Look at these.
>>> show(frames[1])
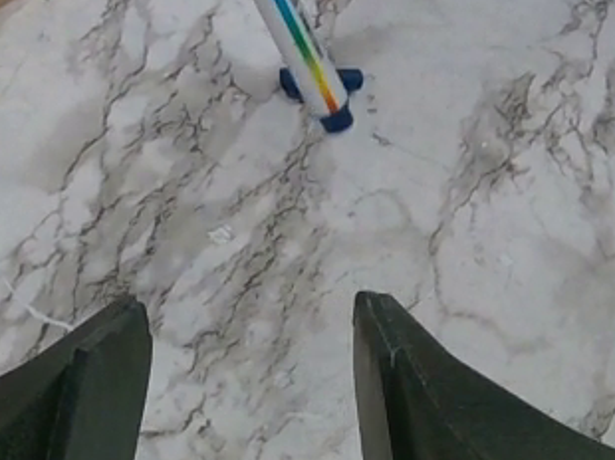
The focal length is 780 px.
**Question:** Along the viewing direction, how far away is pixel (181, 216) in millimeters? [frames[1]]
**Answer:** 340

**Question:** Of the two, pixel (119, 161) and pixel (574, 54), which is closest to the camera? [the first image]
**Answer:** pixel (119, 161)

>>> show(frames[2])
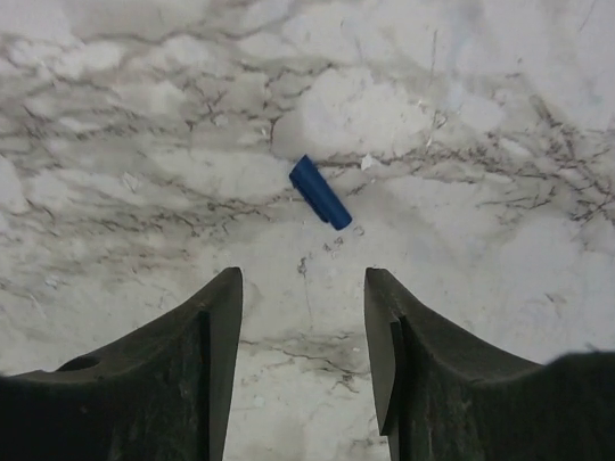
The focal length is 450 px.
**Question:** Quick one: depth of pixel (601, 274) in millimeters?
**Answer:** 253

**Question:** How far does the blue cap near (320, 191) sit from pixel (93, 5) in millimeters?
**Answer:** 140

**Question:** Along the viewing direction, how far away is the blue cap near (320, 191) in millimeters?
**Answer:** 227

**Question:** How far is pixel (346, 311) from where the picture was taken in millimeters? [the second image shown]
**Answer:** 251

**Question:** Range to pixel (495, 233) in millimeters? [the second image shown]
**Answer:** 245

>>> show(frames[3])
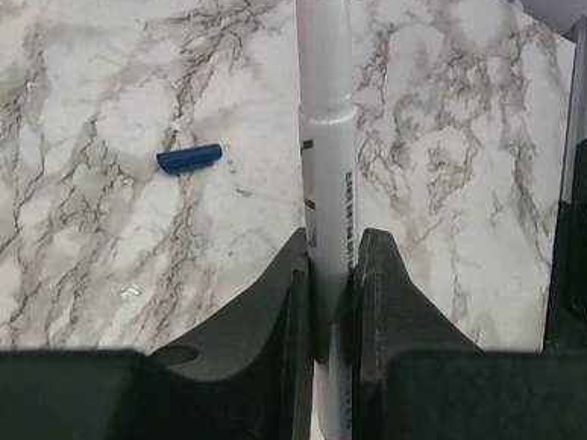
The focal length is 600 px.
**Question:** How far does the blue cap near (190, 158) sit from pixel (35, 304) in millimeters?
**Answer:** 124

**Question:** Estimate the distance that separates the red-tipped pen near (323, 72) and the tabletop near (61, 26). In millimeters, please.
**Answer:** 383

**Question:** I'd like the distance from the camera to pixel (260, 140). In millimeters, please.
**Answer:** 432

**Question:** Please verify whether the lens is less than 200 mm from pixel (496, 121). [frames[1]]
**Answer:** no

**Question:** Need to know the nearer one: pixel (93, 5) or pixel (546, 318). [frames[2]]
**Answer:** pixel (93, 5)

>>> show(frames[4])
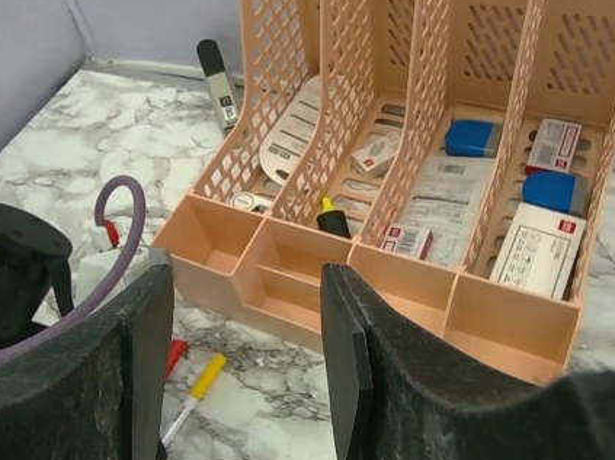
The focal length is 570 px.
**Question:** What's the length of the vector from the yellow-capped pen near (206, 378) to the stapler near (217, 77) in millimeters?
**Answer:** 356

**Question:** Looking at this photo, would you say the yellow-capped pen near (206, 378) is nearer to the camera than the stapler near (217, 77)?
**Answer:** yes

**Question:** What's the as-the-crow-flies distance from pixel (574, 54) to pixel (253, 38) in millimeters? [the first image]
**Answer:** 193

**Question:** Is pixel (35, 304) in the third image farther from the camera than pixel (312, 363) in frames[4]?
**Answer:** no

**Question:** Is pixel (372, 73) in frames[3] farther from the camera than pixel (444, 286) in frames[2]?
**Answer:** yes

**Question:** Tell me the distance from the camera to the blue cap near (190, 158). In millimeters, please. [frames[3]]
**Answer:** 396

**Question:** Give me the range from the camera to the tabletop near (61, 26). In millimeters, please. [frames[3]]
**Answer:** 420

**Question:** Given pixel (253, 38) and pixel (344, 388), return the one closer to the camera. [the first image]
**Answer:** pixel (344, 388)

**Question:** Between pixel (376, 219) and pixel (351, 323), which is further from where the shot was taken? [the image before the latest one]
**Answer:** pixel (376, 219)

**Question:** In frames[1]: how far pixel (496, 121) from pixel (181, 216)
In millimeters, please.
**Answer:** 181

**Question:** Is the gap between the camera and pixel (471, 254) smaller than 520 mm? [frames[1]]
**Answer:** yes

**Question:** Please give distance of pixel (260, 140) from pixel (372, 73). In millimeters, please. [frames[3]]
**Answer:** 136

